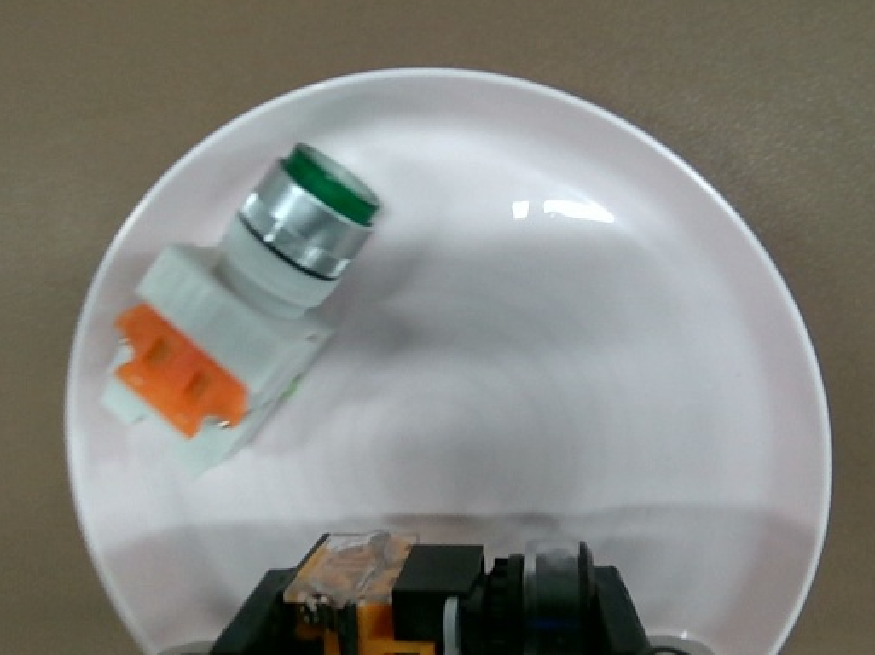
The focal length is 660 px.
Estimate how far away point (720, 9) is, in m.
0.146
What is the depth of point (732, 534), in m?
0.161
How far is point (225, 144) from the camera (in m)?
0.148
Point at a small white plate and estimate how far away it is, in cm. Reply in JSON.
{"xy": [570, 353], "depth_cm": 16.3}
